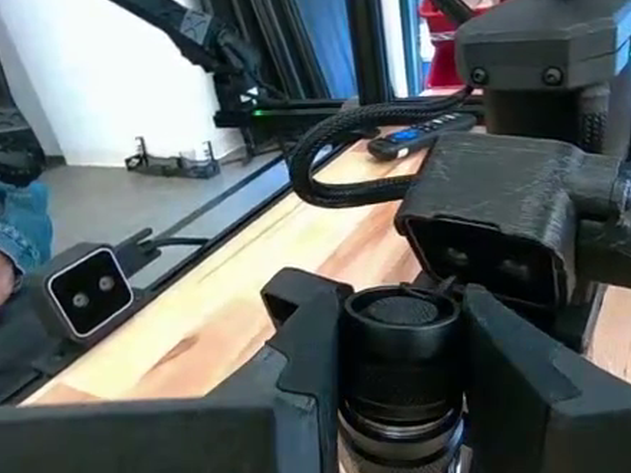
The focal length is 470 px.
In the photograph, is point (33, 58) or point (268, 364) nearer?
point (268, 364)

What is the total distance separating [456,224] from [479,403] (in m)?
0.060

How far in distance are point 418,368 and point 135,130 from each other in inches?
124.78

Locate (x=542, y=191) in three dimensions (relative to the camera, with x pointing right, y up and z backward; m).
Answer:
(0.059, 0.012, -0.115)

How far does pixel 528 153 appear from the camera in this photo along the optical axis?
124 millimetres

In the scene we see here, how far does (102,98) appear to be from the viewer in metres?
2.939

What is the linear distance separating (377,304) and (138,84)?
3.040 meters

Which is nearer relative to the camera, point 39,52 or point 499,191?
point 499,191

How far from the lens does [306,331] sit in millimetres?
82

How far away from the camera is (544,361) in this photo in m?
0.066

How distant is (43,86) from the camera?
303.4 centimetres

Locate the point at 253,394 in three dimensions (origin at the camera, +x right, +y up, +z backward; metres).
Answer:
(-0.008, -0.021, -0.062)

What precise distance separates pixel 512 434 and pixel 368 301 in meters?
0.040

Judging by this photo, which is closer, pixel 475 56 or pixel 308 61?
pixel 475 56

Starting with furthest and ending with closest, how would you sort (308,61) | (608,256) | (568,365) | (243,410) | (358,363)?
(308,61)
(608,256)
(358,363)
(568,365)
(243,410)

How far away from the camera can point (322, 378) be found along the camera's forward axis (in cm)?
6.7

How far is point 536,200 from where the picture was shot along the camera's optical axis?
11.5 cm

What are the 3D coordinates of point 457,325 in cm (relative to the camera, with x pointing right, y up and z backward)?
(2.7, -1.7, -8.7)

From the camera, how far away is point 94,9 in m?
2.660

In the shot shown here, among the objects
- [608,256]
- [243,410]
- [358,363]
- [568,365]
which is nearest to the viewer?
[243,410]

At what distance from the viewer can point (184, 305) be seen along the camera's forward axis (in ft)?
1.070

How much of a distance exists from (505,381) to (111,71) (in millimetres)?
3165

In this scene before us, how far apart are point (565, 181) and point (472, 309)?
2.09 inches
